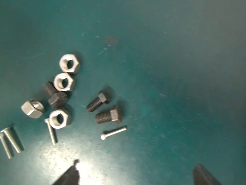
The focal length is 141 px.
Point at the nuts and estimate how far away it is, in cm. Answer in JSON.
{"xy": [63, 82], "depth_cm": 20.9}
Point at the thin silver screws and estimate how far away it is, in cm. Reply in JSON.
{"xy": [114, 133], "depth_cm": 20.1}
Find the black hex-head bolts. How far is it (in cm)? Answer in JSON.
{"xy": [108, 115], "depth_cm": 18.8}
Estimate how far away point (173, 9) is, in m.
0.221
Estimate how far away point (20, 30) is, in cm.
22.1
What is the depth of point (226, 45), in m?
0.216
